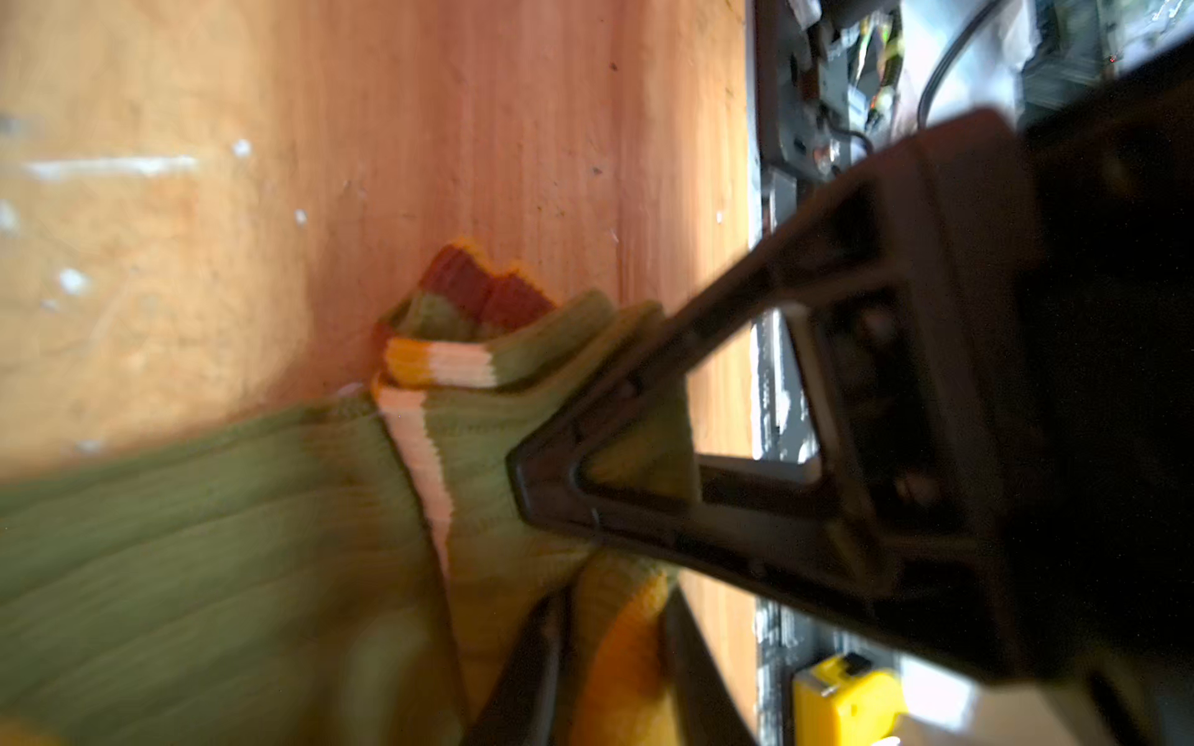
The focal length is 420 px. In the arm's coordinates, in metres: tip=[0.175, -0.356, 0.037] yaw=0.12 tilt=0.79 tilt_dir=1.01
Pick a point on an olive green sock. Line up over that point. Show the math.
Olive green sock: pixel (193, 549)
Going straight down, the gripper lands at: (602, 602)
Gap right in the picture ≈ -0.073 m
Gap up in the picture ≈ 0.016 m
Picture right, in the arm's axes = (cos(yaw), sin(yaw)) = (cos(0.12), sin(0.12)) = (0.993, 0.120)
Picture up, in the arm's axes = (-sin(yaw), cos(yaw)) = (-0.120, 0.993)
Move = gap right × picture right + gap up × picture up = -0.073 × (0.993, 0.120) + 0.016 × (-0.120, 0.993) = (-0.074, 0.007) m
Goal = tip + move = (0.175, -0.356) + (-0.074, 0.007) = (0.101, -0.349) m
Distance to move = √((-0.074)² + 0.007²) = 0.074 m
Lined up before moving (within 0.02 m)? 0.074 ≥ 0.02, so no
